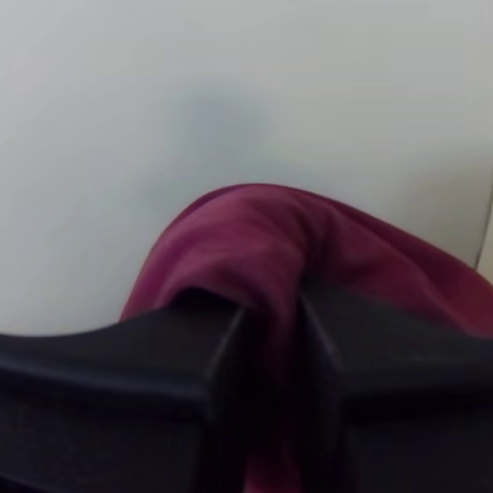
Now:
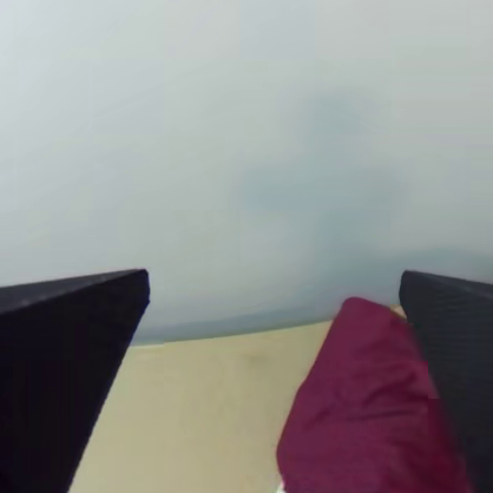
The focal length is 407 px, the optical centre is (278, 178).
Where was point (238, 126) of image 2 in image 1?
out of view
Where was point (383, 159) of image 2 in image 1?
[172, 154]
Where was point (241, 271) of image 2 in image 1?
[52, 302]
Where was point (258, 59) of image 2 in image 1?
[3, 59]
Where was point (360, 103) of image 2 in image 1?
[126, 90]
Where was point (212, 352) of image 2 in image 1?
hidden
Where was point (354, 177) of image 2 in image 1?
[141, 180]
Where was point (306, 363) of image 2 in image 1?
hidden
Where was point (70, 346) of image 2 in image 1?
on the gripper
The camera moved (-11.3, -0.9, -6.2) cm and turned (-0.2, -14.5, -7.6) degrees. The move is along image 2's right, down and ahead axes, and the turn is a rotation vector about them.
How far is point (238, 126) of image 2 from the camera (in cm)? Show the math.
In image 1: out of view, so can't triangulate
Depth by eye ≈ 39.2 cm
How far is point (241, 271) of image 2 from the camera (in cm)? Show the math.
In image 1: (52, 302)
Lens distortion: too large to triangulate
Depth by eye ≈ 48.9 cm
